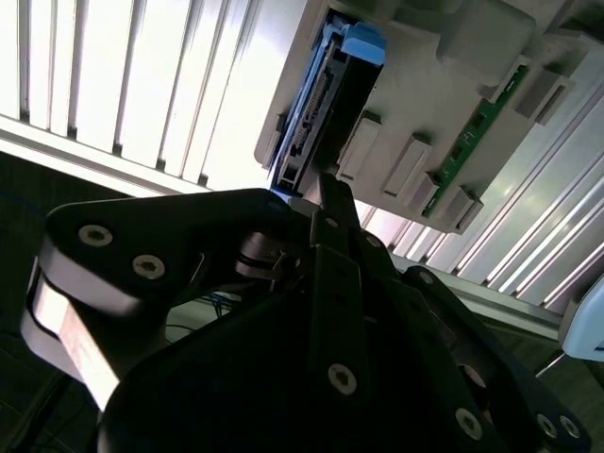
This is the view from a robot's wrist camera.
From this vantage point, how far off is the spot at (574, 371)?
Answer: 1.734 metres
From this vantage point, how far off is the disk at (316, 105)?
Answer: 0.158 metres
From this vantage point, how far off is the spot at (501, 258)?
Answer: 0.388 metres
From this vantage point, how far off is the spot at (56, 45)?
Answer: 0.289 metres
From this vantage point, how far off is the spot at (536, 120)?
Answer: 0.285 metres
